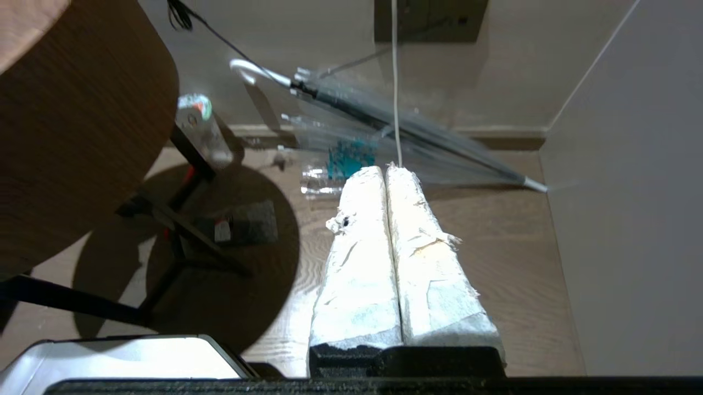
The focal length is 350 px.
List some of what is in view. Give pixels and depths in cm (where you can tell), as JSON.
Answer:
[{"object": "wooden floor", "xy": [505, 258], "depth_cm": 79.5}, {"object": "clear folded umbrella", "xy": [384, 117]}]

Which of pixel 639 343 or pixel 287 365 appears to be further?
pixel 287 365

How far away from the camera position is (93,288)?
0.810 meters

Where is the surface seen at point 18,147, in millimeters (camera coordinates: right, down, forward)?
(-250, -38, 264)

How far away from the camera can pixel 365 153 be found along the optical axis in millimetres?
744

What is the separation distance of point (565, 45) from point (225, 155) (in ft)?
2.593

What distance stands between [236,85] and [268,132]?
16.6cm

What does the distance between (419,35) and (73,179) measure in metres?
0.547

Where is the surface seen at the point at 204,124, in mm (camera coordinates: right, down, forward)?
(-334, -167, 799)

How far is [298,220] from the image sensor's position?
33.47 inches

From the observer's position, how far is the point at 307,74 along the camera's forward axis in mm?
694

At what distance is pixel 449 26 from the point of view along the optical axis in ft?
1.966

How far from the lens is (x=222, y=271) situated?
801 millimetres

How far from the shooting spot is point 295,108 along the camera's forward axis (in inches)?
31.62

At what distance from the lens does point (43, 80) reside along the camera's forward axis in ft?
0.857

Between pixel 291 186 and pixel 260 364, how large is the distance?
0.410 metres

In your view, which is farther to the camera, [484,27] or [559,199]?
[559,199]

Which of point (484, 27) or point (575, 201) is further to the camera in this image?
point (575, 201)
